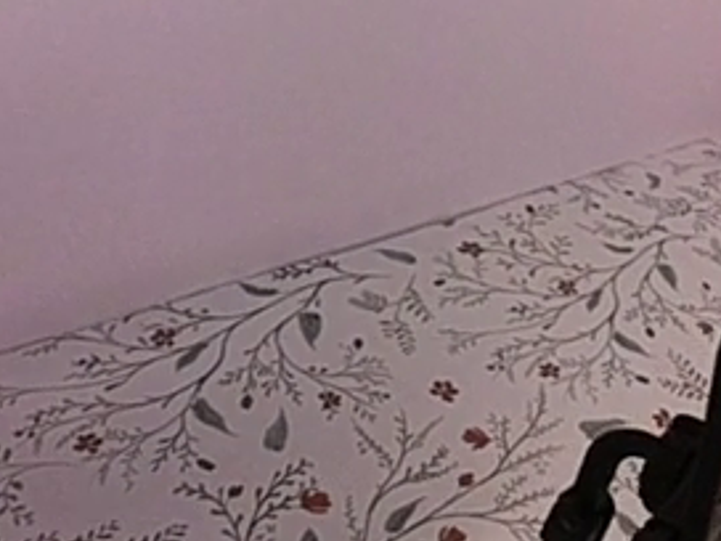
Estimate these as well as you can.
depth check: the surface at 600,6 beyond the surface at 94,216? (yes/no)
yes
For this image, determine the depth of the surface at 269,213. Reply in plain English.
58.3 cm, roughly.
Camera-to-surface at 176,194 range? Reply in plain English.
The camera is 53.3 cm from the surface at 176,194.
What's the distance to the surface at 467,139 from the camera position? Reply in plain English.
64.8 cm or so.
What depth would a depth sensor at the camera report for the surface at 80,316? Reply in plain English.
I'd estimate 54.5 cm.
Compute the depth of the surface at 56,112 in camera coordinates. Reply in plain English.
The surface at 56,112 sits about 45.4 cm away.
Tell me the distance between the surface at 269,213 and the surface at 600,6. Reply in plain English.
Estimated: 29.3 cm.
